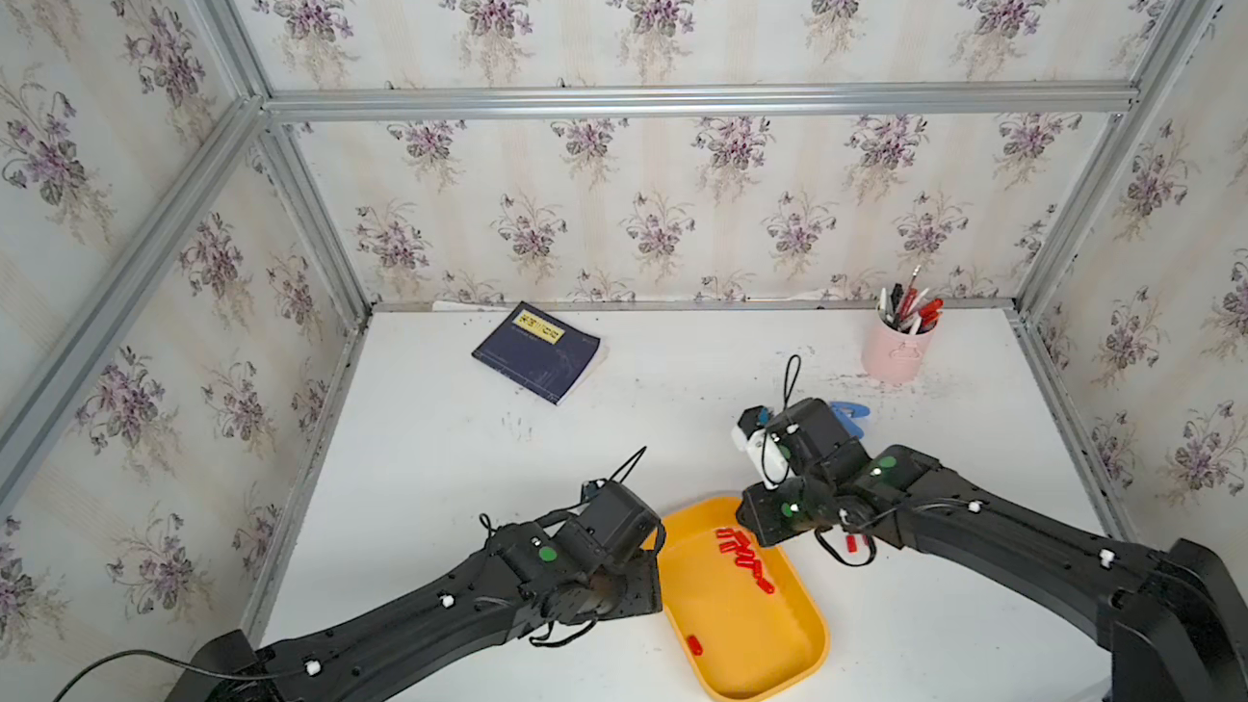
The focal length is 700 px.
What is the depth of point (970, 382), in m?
1.125
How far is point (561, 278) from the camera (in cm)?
122.6
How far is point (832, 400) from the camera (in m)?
1.099
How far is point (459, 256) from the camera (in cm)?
118.1
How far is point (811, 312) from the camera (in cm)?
124.4
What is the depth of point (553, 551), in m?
0.590
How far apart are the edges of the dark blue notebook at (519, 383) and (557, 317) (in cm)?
13.0
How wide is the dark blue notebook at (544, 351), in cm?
18.1
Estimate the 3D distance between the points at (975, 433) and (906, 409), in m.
0.106
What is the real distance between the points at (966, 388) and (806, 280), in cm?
32.2
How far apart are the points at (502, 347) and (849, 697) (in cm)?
72.4
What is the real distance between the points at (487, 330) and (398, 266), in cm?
19.1
